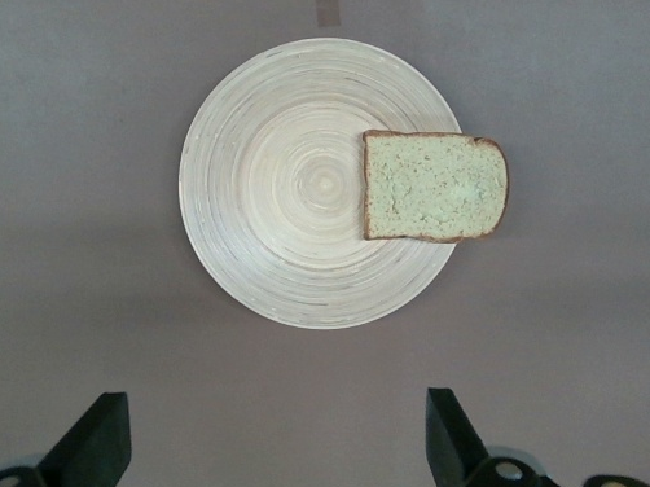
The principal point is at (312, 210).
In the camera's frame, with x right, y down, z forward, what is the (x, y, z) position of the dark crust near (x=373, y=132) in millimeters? (64, -81, 523)
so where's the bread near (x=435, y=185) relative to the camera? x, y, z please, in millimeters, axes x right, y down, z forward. (125, -25, 506)
